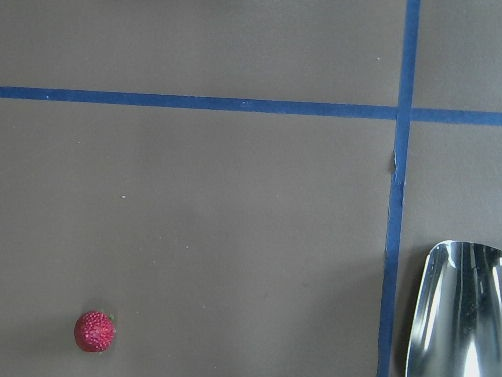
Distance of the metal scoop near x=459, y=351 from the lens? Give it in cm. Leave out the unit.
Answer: 33.5
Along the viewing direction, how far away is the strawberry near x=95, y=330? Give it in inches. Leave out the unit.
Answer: 13.8
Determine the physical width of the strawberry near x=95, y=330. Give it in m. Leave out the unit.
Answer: 0.031
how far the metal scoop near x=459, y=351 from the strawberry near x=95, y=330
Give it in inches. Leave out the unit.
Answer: 10.6
